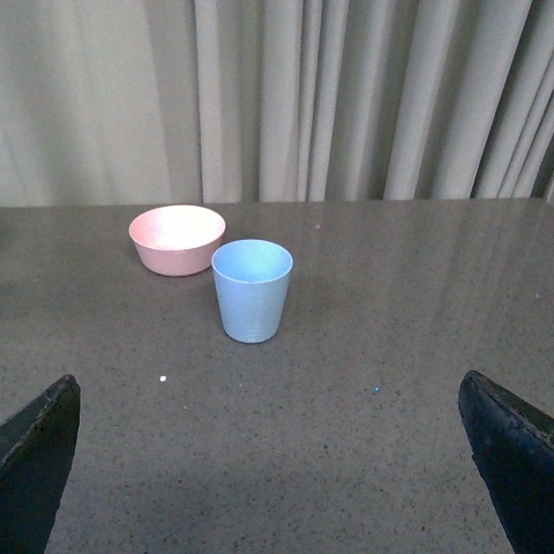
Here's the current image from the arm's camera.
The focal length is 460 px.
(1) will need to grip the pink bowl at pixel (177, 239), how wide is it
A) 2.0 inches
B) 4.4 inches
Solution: B
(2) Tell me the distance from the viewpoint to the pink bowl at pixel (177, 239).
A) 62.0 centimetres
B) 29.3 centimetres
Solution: A
